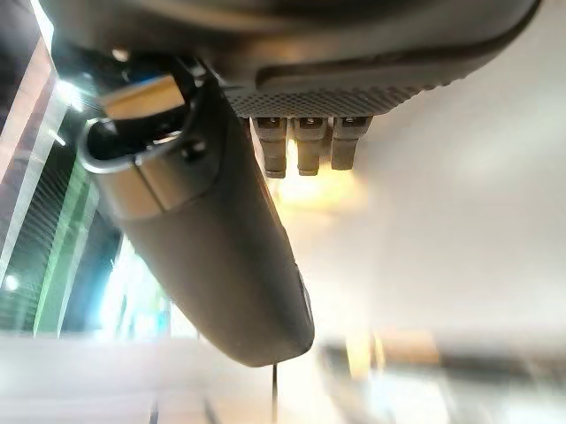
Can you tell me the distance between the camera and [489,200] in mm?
177

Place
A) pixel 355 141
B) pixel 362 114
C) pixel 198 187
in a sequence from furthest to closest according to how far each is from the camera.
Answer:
pixel 355 141 → pixel 362 114 → pixel 198 187

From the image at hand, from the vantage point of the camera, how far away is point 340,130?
12.0 cm

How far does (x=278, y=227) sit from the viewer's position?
8.6cm

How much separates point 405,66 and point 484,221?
0.567 ft

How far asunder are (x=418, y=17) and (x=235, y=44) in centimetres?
3.1

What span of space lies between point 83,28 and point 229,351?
0.097 meters

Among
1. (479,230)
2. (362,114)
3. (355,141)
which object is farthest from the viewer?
(479,230)

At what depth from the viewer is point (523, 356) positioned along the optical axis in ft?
0.585

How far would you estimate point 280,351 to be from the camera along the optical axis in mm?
106

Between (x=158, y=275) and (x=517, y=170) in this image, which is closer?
(x=158, y=275)

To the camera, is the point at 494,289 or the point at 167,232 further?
the point at 494,289

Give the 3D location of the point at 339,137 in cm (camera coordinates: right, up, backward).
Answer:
(2.7, 4.0, -12.6)

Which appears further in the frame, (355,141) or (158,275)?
(355,141)

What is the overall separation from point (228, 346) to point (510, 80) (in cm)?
21.9

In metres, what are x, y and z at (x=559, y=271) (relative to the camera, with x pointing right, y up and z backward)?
(0.165, -0.030, -0.155)

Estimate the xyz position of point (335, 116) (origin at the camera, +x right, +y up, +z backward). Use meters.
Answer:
(0.017, 0.033, -0.085)

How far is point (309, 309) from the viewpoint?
0.127 m

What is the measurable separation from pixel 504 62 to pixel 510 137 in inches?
1.91

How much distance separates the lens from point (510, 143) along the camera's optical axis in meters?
0.166

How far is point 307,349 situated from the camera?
12.1cm

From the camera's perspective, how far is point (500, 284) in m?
0.182

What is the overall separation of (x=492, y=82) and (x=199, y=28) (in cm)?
20.5
